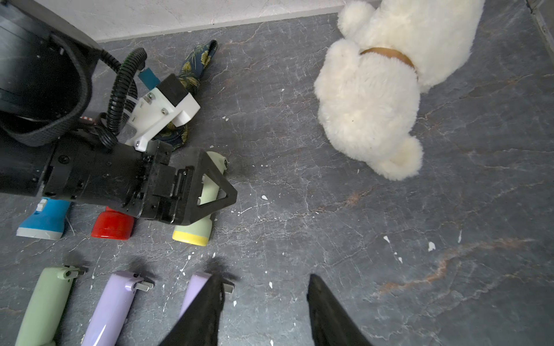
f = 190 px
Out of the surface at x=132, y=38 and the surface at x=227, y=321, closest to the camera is the surface at x=227, y=321.
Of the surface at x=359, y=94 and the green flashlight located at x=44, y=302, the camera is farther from the green flashlight located at x=44, y=302.
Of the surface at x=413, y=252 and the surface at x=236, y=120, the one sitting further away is the surface at x=236, y=120.
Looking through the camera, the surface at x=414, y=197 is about 24.4cm away.
